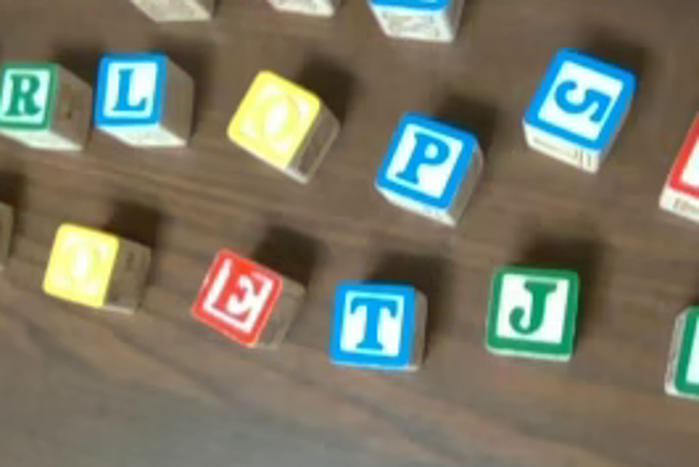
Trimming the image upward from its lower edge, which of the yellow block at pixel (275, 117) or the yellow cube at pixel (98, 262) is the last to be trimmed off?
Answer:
the yellow block
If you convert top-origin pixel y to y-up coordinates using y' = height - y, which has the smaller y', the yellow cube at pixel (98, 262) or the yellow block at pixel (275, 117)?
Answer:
the yellow cube
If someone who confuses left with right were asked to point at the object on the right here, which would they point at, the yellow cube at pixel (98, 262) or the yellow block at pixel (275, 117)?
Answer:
the yellow cube
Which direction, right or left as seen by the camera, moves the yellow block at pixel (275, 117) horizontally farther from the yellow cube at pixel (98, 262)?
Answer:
right
